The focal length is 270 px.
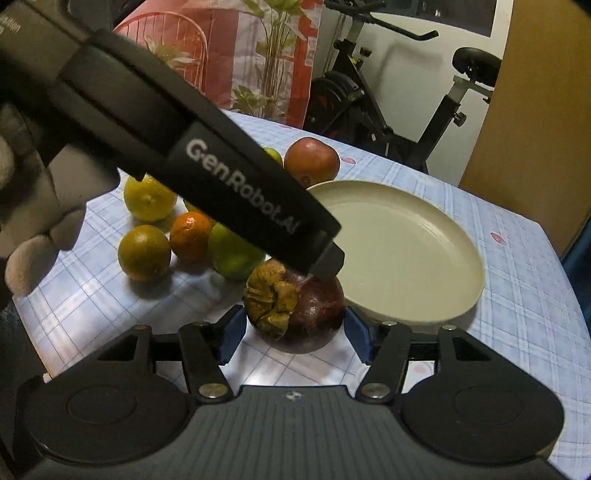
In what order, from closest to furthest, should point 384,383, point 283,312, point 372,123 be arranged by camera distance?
point 384,383, point 283,312, point 372,123

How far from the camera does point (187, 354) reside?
0.244 feet

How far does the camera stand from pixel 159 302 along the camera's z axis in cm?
19.0

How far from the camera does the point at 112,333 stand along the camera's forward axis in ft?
0.52

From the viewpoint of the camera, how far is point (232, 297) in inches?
8.11

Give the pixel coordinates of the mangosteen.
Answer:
(295, 310)

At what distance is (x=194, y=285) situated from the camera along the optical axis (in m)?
0.21

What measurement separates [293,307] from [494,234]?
38.7 cm

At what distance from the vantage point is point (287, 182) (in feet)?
0.20

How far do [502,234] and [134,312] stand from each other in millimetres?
491

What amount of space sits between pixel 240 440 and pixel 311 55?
4.532 ft

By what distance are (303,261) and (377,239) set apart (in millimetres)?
220

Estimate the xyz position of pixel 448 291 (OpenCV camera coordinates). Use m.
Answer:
(0.145, 0.044, 0.229)

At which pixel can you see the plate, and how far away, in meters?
[402,251], 0.271 meters

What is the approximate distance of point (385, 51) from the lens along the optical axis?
1.18m

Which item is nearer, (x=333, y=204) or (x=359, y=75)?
(x=333, y=204)

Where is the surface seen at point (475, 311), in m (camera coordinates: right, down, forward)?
(0.178, 0.066, 0.224)

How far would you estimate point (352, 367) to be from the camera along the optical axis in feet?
0.57

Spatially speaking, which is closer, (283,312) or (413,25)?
(283,312)
